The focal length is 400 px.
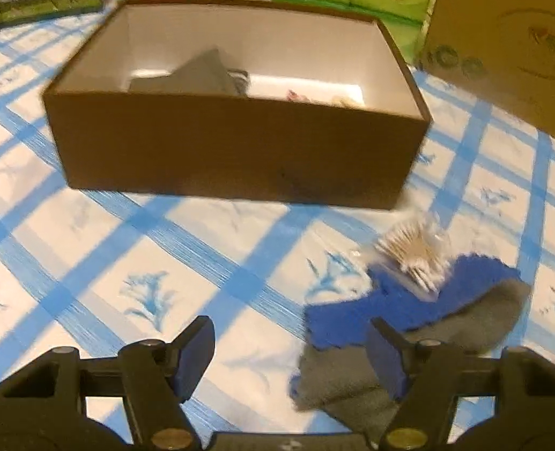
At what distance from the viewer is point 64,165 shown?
34.9cm

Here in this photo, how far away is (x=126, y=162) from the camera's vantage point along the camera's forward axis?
347 millimetres

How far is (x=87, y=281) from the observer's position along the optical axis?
0.313 metres

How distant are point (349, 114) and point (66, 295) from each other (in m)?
0.278

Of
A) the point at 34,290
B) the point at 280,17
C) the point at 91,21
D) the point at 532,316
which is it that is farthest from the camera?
the point at 91,21

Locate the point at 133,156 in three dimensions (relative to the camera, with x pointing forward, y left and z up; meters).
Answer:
(0.342, 0.130, 0.062)

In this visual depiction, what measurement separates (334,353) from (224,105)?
0.668 feet

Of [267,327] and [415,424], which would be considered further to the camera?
[267,327]

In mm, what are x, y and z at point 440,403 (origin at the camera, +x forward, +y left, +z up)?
(69, -32, -36)

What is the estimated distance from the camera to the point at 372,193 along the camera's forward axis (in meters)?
0.379

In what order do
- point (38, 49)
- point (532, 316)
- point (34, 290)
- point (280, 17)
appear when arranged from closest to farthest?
1. point (34, 290)
2. point (532, 316)
3. point (280, 17)
4. point (38, 49)

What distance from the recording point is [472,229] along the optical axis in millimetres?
396

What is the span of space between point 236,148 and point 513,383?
0.296 meters

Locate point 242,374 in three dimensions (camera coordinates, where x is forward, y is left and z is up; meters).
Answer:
(0.280, 0.027, -0.109)

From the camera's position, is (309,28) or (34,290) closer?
(34,290)

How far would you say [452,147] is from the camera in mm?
484

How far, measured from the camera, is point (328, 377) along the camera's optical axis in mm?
258

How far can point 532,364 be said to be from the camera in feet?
0.253

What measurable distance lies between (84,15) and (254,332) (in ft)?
2.406

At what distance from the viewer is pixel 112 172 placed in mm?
358

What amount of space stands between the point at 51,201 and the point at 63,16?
0.559 m

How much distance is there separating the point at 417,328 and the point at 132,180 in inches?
11.18

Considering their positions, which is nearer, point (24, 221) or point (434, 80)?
point (24, 221)
